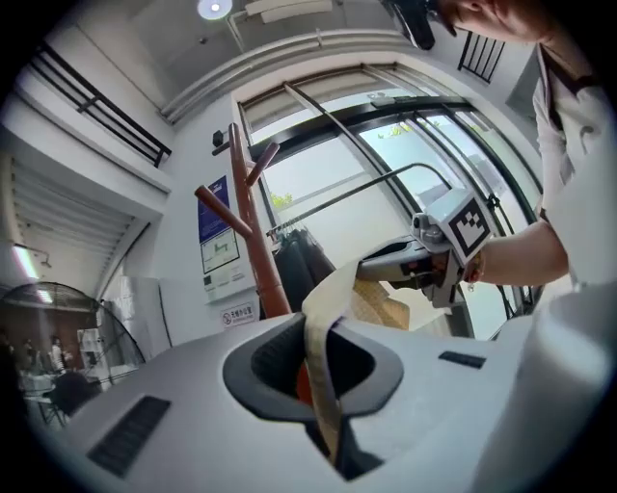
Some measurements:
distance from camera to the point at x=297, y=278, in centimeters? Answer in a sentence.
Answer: The point at x=297, y=278 has a depth from the camera of 36.5 cm.
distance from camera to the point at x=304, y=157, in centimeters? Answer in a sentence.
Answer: The point at x=304, y=157 has a depth from the camera of 132.8 cm.
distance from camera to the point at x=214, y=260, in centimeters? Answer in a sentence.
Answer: The point at x=214, y=260 has a depth from the camera of 79.9 cm.
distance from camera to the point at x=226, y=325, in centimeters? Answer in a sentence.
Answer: The point at x=226, y=325 has a depth from the camera of 70.9 cm.
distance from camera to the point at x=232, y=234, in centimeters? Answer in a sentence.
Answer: The point at x=232, y=234 has a depth from the camera of 80.9 cm.
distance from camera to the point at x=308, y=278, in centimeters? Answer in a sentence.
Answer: The point at x=308, y=278 has a depth from the camera of 36.6 cm.
